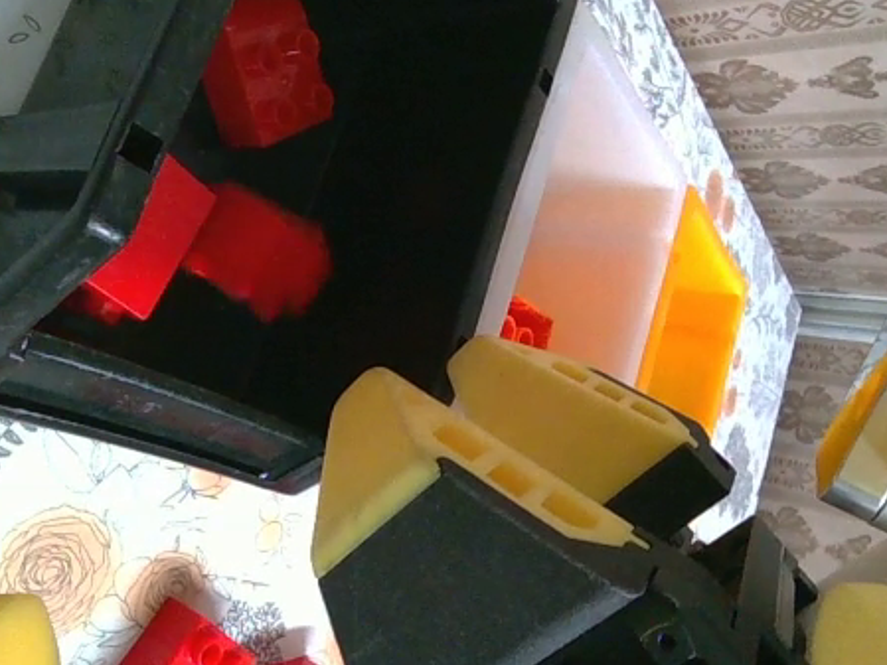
- Of the black bin seen at <441, 4> and the orange-yellow container seen at <696, 322>, which do my fingertips lie closer to?
- the black bin
